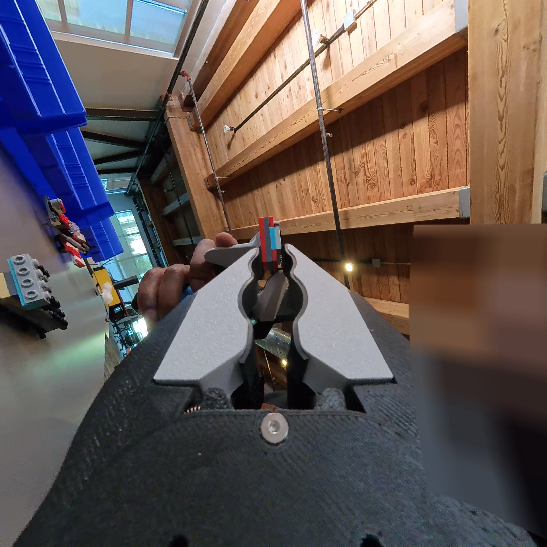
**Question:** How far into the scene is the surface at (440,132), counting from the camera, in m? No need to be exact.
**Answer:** 1.99 meters

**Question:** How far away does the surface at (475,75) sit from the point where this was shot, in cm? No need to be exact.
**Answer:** 128 centimeters

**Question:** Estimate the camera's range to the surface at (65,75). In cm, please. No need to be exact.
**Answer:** 32 centimeters

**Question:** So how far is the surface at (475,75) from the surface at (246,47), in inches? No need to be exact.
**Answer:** 114 inches

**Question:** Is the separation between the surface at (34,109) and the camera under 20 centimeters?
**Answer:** no

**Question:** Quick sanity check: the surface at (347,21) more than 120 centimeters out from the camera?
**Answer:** yes

